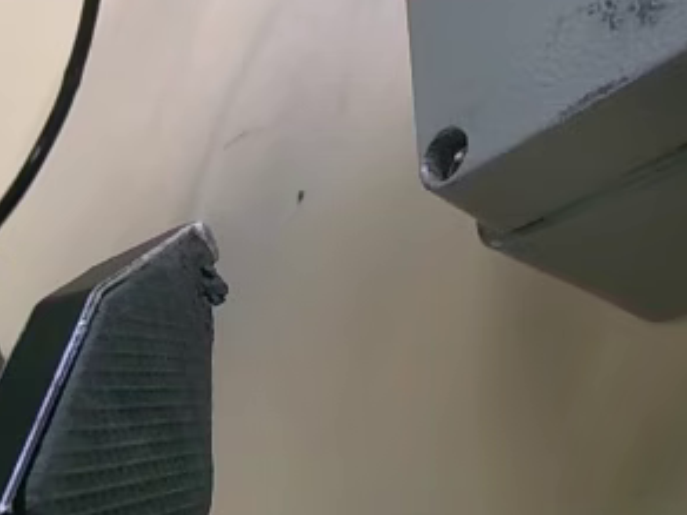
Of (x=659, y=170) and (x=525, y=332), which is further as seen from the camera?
(x=525, y=332)

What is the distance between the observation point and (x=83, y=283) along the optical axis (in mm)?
89

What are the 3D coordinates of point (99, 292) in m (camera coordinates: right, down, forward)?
(-0.022, 0.003, 0.085)

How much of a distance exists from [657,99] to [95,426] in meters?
0.07

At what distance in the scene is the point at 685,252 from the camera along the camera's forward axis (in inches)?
4.94

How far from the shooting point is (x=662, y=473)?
0.449ft

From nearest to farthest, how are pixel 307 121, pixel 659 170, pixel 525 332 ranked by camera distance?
1. pixel 659 170
2. pixel 525 332
3. pixel 307 121

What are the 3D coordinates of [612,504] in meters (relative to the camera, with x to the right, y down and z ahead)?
(0.041, 0.037, 0.141)

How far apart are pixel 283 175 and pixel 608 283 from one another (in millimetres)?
120

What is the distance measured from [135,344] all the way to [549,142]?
0.169ft

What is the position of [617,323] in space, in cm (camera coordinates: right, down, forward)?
(4.5, 1.1, 15.0)

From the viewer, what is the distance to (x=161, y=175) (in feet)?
0.92

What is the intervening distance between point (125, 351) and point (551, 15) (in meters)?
0.06

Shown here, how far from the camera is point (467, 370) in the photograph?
170 millimetres

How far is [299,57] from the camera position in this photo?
0.25m

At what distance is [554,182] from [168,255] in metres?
0.05

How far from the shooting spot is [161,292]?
0.309ft

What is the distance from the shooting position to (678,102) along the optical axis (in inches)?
3.85

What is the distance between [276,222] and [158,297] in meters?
0.14

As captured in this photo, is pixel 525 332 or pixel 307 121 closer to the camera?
pixel 525 332

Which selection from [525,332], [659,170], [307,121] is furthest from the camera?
[307,121]

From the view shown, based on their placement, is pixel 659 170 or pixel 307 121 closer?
pixel 659 170

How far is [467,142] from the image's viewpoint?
0.381ft
